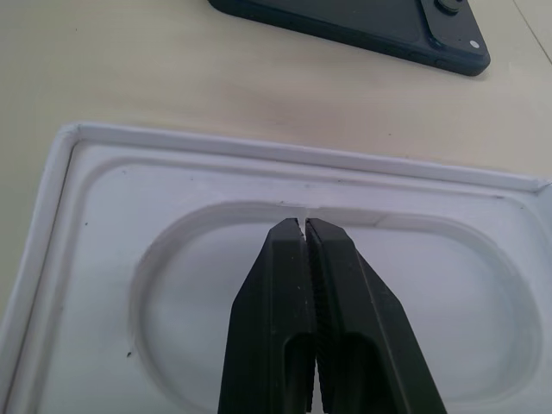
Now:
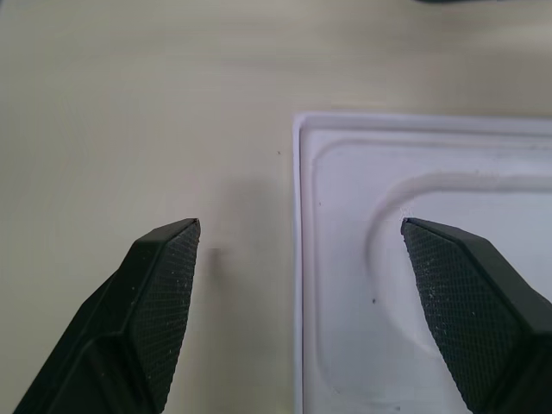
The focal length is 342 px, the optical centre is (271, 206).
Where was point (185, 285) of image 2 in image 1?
on the gripper
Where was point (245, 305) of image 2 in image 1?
out of view
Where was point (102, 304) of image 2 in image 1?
on the gripper
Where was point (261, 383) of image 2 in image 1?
out of view
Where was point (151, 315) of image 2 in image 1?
on the gripper
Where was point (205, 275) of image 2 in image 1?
out of view
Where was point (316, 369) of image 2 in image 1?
out of view
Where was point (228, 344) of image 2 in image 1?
out of view
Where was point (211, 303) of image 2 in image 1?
out of view
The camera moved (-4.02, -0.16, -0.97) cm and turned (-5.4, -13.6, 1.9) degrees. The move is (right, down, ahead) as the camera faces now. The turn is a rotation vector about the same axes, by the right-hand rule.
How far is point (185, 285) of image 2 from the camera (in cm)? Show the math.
Match in image 1: it moves with the camera, so can't triangulate
Depth ≈ 8.5 cm
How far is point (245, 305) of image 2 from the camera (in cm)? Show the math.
Match in image 1: out of view, so can't triangulate
Depth ≈ 11.1 cm
